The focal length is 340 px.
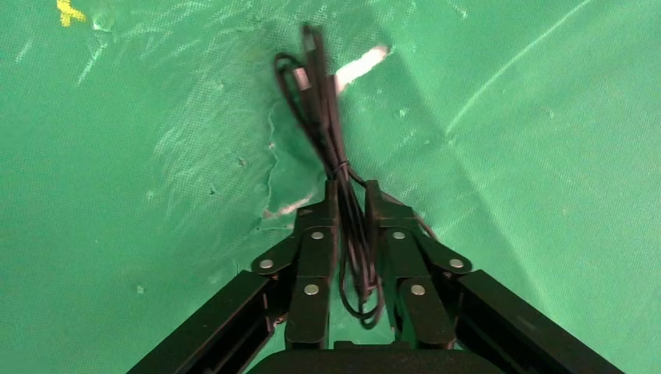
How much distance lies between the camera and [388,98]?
183 mm

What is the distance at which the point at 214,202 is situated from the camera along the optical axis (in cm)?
17.0

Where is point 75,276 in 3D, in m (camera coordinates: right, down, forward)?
(-0.123, 0.041, 0.162)

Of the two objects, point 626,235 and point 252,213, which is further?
point 626,235

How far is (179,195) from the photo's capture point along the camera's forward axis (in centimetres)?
16.8

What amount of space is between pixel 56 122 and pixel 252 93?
93 mm

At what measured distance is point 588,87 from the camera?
20.0cm

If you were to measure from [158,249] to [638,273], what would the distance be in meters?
0.28

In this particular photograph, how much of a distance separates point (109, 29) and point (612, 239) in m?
0.30

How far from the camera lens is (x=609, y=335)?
0.20 meters

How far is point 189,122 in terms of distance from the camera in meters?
0.17

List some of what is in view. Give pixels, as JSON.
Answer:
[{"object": "thin wire", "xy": [319, 118]}]

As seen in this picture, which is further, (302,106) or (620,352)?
(620,352)

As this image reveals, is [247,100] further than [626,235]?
No

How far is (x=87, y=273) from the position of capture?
6.39 inches

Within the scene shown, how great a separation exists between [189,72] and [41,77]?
67mm

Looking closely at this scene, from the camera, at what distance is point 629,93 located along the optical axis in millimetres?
203

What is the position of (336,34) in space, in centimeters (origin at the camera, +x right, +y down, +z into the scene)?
(0.2, -8.2, 17.9)
